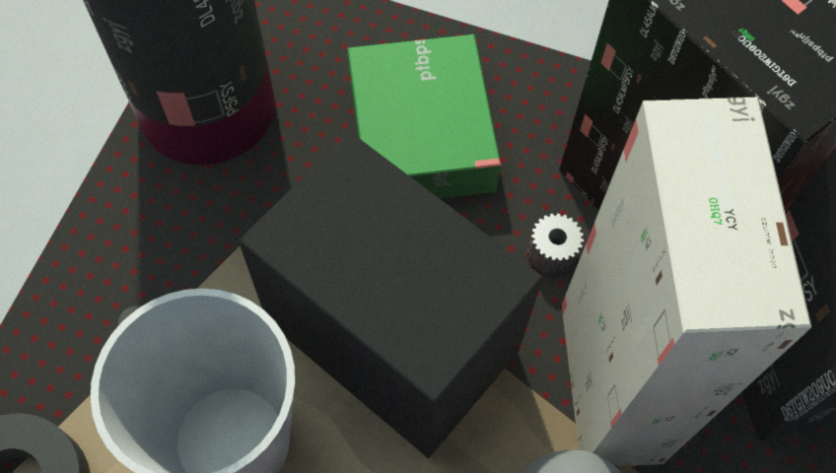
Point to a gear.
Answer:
[554, 245]

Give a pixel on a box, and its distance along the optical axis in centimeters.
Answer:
(390, 291), 40.4 centimeters

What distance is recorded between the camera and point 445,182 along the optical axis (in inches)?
20.37

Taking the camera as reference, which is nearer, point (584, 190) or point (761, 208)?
point (761, 208)

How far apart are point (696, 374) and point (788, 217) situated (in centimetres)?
10.3

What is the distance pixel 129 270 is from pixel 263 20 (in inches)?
6.71

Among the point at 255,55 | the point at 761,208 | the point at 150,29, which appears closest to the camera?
the point at 761,208

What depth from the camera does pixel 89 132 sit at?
140.5 cm

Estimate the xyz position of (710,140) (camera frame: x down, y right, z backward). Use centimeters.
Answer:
(-3.2, 9.7, -32.9)

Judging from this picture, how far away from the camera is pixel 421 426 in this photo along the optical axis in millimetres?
431

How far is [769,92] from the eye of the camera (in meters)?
0.372

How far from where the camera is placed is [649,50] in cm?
40.9

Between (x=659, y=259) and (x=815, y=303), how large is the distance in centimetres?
11.2

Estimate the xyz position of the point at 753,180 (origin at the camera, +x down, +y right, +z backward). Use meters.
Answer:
(-0.018, 0.109, -0.322)

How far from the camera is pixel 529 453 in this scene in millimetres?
475

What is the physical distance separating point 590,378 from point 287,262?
0.145 m

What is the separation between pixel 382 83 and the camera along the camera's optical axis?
1.733ft

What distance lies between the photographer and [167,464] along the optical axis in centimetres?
43.8

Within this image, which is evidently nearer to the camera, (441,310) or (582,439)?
(441,310)
